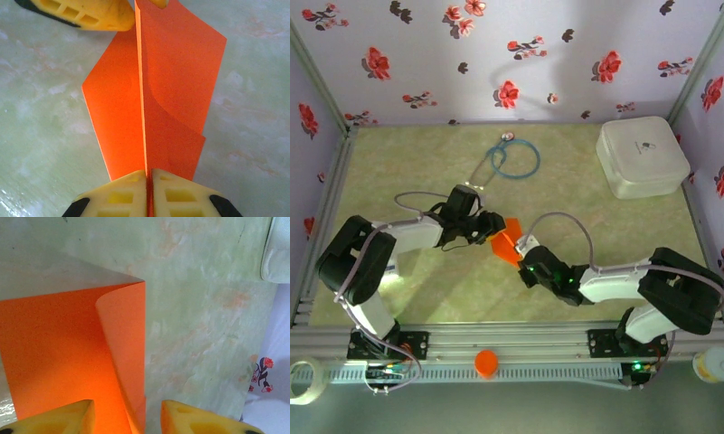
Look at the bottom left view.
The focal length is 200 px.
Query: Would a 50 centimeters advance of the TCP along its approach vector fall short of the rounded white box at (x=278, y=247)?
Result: no
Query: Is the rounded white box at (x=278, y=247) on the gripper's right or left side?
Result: right
